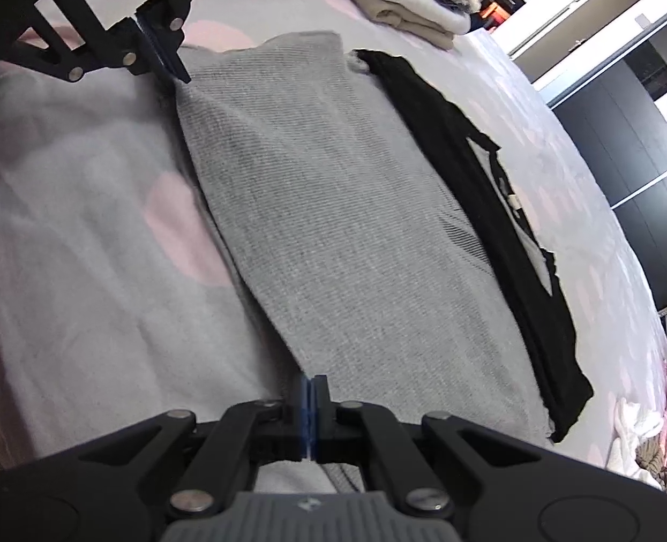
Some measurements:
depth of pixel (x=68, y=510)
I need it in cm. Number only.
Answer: 4.4
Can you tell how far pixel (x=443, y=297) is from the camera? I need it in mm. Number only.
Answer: 276
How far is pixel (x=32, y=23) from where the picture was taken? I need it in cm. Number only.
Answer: 9.8
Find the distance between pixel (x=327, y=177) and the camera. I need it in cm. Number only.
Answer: 25.6
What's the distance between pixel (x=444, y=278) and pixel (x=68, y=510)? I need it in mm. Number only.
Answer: 275
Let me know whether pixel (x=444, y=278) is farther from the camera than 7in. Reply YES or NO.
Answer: YES
